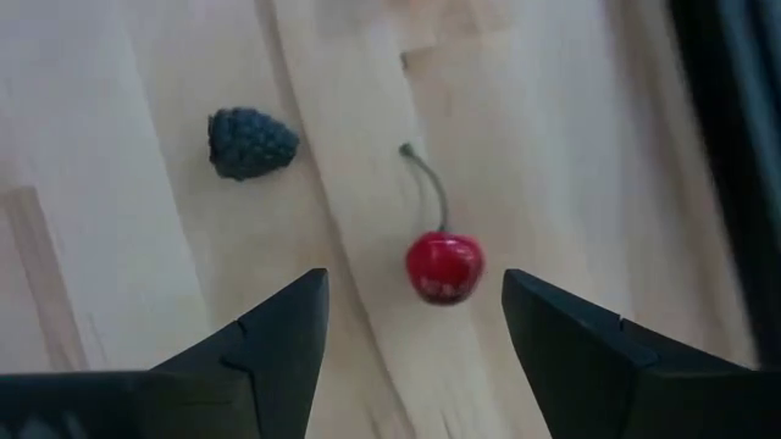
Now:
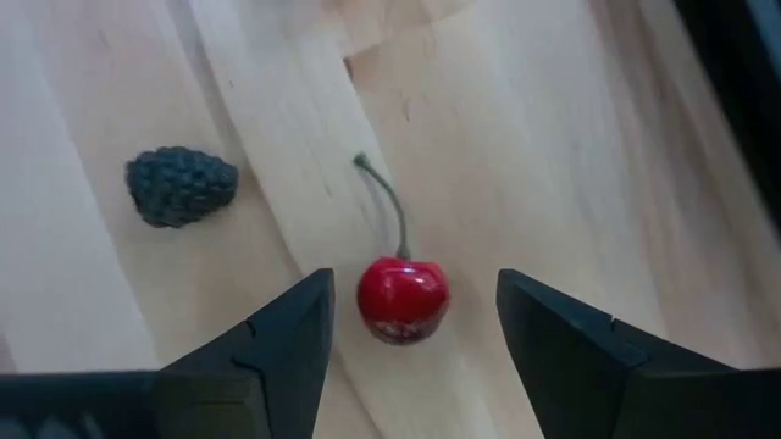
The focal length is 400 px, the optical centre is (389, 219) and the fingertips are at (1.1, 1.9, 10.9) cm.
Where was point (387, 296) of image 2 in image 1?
[432, 263]
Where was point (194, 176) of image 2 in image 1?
[267, 137]
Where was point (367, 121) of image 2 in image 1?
[415, 110]
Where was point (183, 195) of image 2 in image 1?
[256, 153]
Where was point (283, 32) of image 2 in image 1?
[350, 19]
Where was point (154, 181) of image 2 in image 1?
[234, 136]
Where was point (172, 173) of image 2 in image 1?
[250, 132]
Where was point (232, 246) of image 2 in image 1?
[282, 205]
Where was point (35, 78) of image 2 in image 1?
[117, 27]
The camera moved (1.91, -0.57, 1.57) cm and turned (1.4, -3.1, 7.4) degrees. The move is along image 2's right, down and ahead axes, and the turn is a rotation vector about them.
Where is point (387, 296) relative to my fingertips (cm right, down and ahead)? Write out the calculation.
Match in image 1: (432, 263)
Lens distortion: small
With the camera's turn undone = (432, 263) rotated by (-1.4, 3.1, -7.4) degrees = (460, 266)
Disparity in x = 460 − 387 = 73 px
Pixels from centre = 460 − 389 = 71 px
Depth = (focal length × move right − pixels from centre × move ahead) / disparity = (400 × 1.91 − 71 × 1.57) / 73 = (764 − 111.47) / 73 = 652.53 / 73 = 8.9 cm
Right of the camera = (x − centre x) × depth / focal length = (387 − 389) × 8.9 / 400 = 0.0 cm
Down from the camera = (y − centre y) × depth / focal length = (296 − 219) × 8.9 / 400 = 1.7 cm
Offset = (right, down, depth) − fingertips = (0.0, 1.7, 8.9) − (1.1, 1.9, 10.9) = (-1.1, -0.2, -2.0) cm
Between the fingers? yes
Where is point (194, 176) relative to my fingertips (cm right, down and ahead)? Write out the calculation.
Match in image 1: (267, 137)
Lens distortion: small
With the camera's turn undone = (267, 137) rotated by (-1.4, 3.1, -7.4) degrees = (282, 163)
Disparity in x = 282 − 194 = 88 px
Pixels from centre = 282 − 389 = -107 px
Depth = (focal length × move right − pixels from centre × move ahead) / disparity = (400 × 1.91 − (-107) × 1.57) / 88 = (764 − (-167.99)) / 88 = 931.99 / 88 = 10.6 cm
Right of the camera = (x − centre x) × depth / focal length = (194 − 389) × 10.6 / 400 = -5.2 cm
Down from the camera = (y − centre y) × depth / focal length = (176 − 219) × 10.6 / 400 = -1.1 cm
Offset = (right, down, depth) − fingertips = (-5.2, -1.1, 10.6) − (1.1, 1.9, 10.9) = (-6.3, -3.0, -0.3) cm
Between the fingers? no
